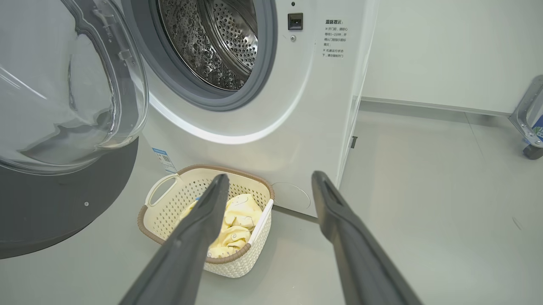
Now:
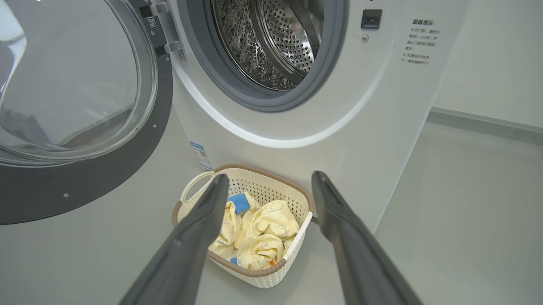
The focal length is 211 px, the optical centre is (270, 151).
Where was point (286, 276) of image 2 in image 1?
[256, 264]
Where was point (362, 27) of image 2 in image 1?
[289, 29]
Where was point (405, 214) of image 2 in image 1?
[360, 194]
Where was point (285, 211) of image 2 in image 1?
[251, 203]
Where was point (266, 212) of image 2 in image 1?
[232, 206]
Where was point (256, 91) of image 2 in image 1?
[211, 92]
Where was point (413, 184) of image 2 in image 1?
[366, 168]
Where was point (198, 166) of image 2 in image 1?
[162, 171]
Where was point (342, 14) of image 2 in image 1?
[272, 18]
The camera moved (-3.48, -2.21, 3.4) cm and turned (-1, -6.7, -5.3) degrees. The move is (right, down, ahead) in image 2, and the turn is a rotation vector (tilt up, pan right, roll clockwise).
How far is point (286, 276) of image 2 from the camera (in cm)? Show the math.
Same point in image 1: (256, 264)
Lens distortion: small
Corrected for the turn = (256, 264) rotated by (1, 6.7, 5.3) degrees = (271, 258)
Parallax in y = 258 - 276 = -18 px
Pixels from centre = 258 - 151 = 107 px
Depth = (focal length * move down - pixels from centre * move ahead) / parallax = (211 * (-2.21) - 107 * 3.4) / (-18) = (-466.31 - 363.8) / (-18) = -830.11 / (-18) = 46.1 cm
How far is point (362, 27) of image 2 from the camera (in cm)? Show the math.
Same point in image 1: (289, 29)
Lens distortion: small
Corrected for the turn = (289, 29) rotated by (1, 6.7, 5.3) degrees = (326, 25)
Parallax in x = 326 - 362 = -36 px
Pixels from centre = 326 - 270 = 56 px
Depth = (focal length * move right - pixels from centre * move ahead) / parallax = (211 * (-3.48) - 56 * 3.4) / (-36) = (-734.28 - 190.4) / (-36) = -924.68 / (-36) = 25.7 cm
